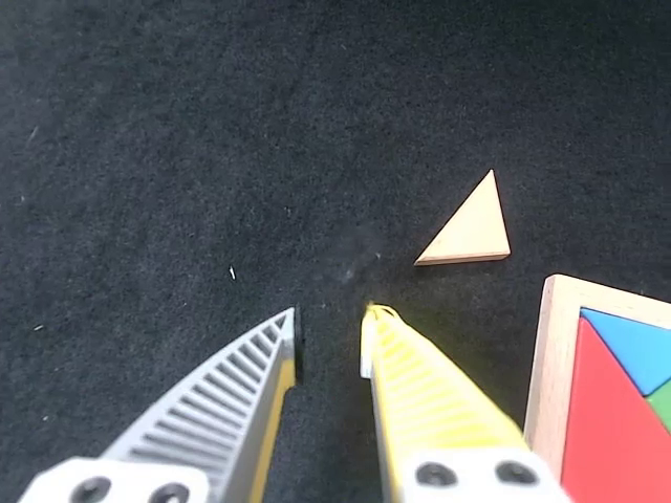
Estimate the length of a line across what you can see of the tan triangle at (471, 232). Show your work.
Actual size ≈ 2.4 cm
Endpoints: (452, 216), (503, 258)
Size in the image = √((503 − 452)² + (258 − 216)²) = 66 px
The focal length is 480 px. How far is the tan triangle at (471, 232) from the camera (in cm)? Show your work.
Depth = focal length × actual size ÷ size in the image = 480 × 2.4 ÷ 66 = 17.5 cm
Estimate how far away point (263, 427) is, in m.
0.106
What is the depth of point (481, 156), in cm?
19.2
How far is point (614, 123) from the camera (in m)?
0.199
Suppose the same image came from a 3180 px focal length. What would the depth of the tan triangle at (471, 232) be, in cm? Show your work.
Depth = focal length × actual size ÷ size in the image = 3180 × 2.4 ÷ 66 = 115.6 cm
